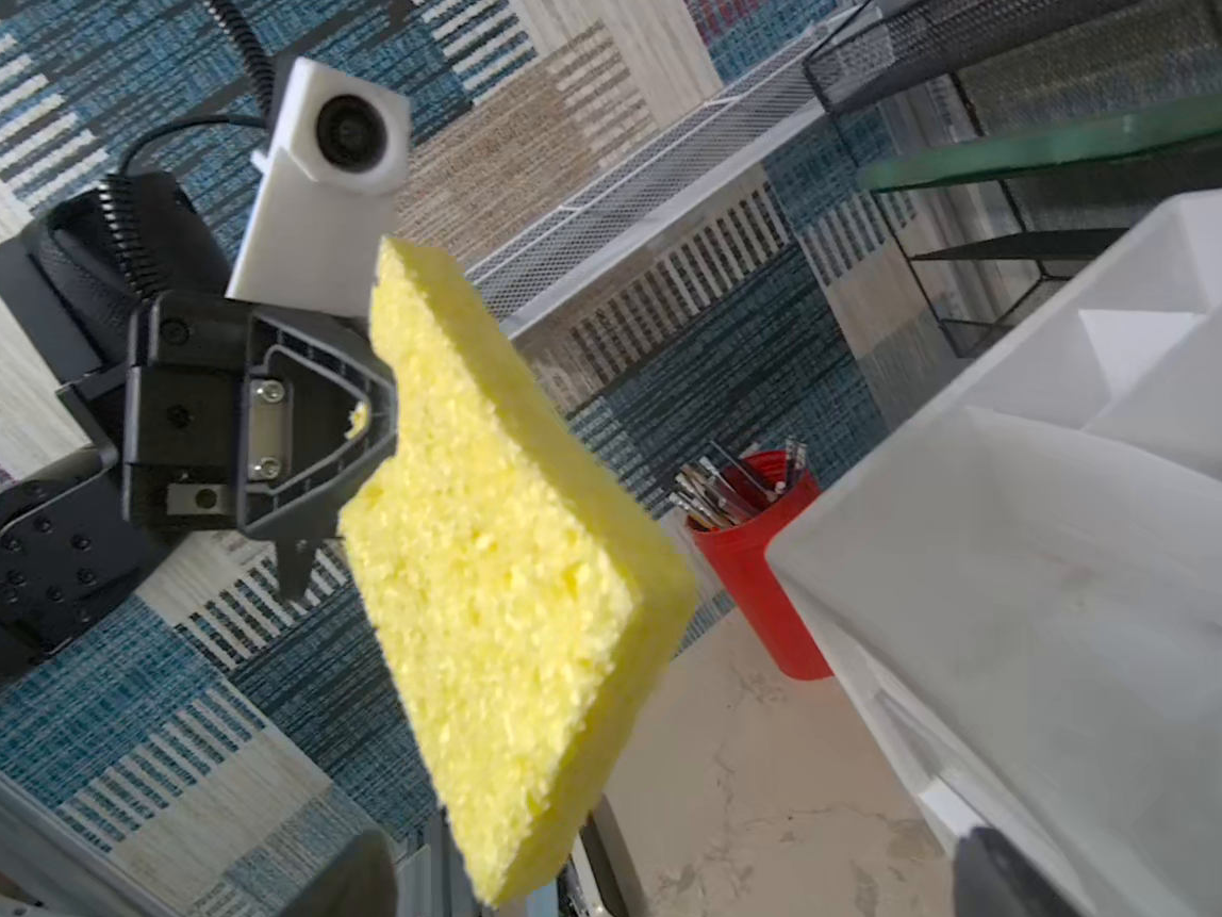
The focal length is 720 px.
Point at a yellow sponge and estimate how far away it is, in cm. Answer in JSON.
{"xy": [527, 590], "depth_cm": 12.2}
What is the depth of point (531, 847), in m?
0.12
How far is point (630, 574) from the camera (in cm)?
10.5
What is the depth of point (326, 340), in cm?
20.8
